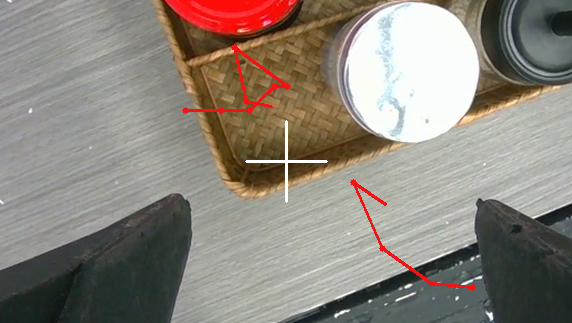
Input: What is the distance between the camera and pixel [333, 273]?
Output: Approximately 0.371 m.
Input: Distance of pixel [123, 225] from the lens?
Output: Approximately 0.119 m.
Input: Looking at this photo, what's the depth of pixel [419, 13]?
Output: Approximately 0.182 m.
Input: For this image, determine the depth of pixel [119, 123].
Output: Approximately 0.347 m.
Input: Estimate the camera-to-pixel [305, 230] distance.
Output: Approximately 0.363 m.
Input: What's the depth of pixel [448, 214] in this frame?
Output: Approximately 0.358 m.
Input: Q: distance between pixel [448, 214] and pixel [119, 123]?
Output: Approximately 0.249 m.
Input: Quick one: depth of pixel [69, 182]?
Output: Approximately 0.358 m.
